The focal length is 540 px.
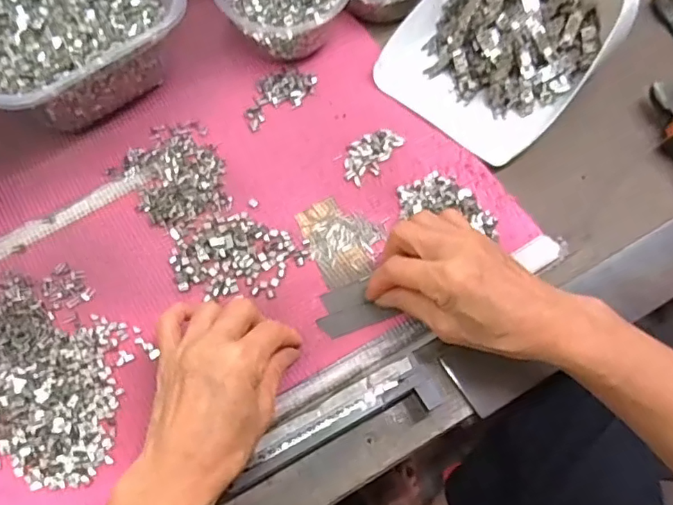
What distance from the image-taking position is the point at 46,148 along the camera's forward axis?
17.88 inches

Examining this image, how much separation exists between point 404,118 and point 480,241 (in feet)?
0.546

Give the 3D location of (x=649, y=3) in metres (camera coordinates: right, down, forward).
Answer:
(0.298, -0.238, 0.555)

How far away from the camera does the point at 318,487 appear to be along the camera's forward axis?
0.355 meters

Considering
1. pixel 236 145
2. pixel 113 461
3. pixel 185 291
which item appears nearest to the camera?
pixel 113 461

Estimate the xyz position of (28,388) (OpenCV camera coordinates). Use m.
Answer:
(-0.213, 0.094, 0.357)

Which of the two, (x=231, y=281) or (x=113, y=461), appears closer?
(x=113, y=461)

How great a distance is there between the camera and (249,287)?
0.404 metres

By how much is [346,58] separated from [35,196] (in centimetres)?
29.3

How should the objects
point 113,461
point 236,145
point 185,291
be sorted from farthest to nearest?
point 236,145 > point 185,291 > point 113,461

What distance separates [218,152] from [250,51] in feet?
0.363

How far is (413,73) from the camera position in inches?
19.58

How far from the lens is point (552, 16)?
0.480 meters

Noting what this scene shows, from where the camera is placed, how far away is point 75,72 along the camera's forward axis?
1.313 ft

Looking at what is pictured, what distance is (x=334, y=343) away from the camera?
15.43 inches

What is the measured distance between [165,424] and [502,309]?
210 mm

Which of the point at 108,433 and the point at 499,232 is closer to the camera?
the point at 108,433

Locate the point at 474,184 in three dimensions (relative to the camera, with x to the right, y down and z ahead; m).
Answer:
(0.110, -0.054, 0.450)

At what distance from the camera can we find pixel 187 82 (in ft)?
1.598

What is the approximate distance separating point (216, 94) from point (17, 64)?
0.158 metres

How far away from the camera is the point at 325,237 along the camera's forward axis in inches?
16.68

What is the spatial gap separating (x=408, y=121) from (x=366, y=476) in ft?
0.950
